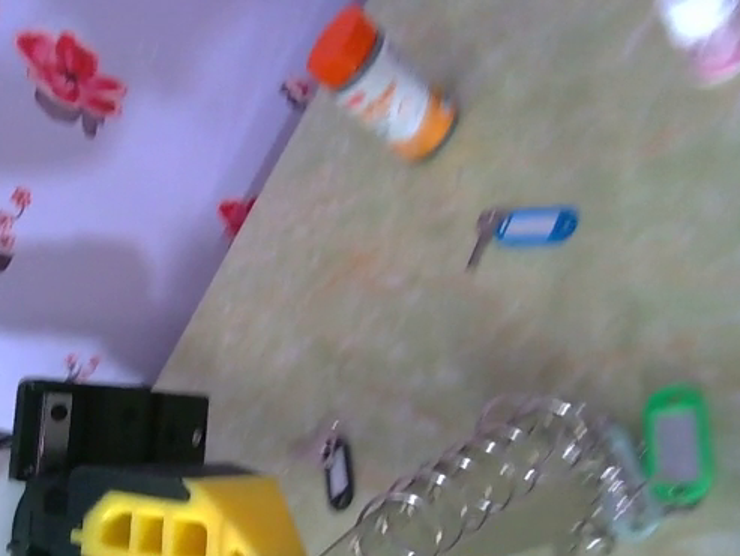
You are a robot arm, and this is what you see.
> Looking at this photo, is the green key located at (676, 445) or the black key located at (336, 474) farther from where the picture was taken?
the black key
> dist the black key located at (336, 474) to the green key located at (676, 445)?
Just about 19.1 cm.
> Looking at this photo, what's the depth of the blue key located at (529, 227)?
Roughly 32.9 cm.
